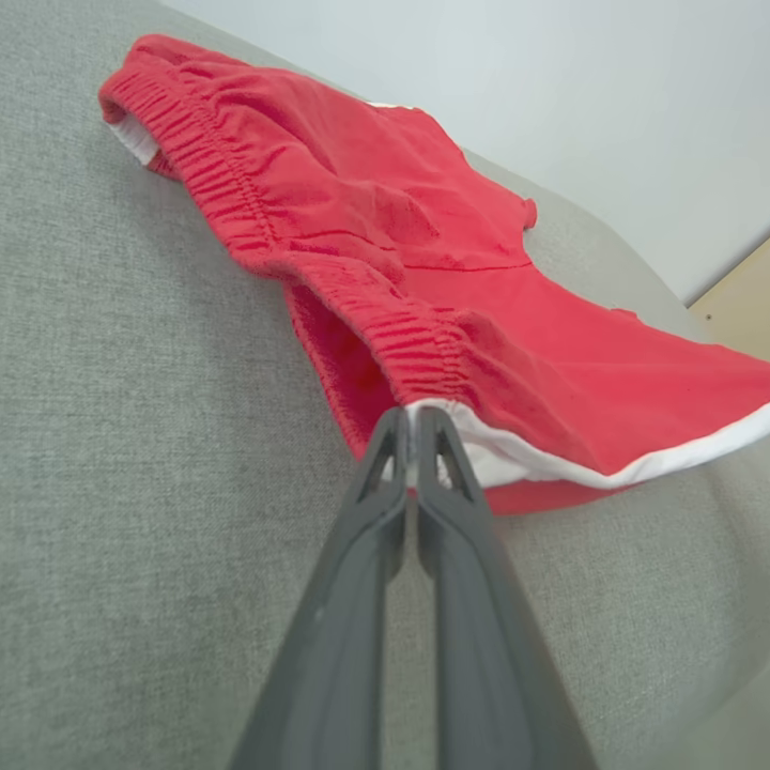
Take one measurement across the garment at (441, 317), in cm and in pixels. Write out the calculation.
Real size ~ 26.3 cm
Opposite edges: (100, 94), (675, 470)
Size in the image = sqrt((675 - 100)**2 + (470 - 94)**2) = 687 px
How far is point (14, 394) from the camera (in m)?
0.125
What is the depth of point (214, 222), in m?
0.168
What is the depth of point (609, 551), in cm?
23.5
